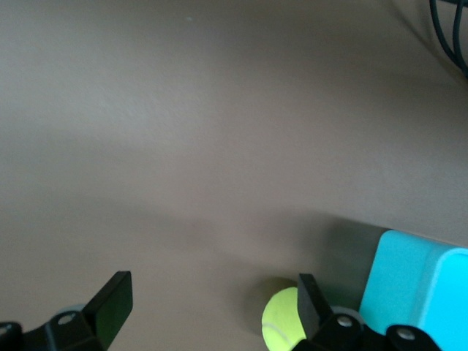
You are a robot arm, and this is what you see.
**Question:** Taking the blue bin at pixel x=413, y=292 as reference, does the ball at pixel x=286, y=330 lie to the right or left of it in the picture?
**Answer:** left

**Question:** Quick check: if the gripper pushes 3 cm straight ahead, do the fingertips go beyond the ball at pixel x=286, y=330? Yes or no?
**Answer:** no

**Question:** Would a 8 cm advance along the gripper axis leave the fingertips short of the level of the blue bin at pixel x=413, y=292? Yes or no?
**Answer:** no

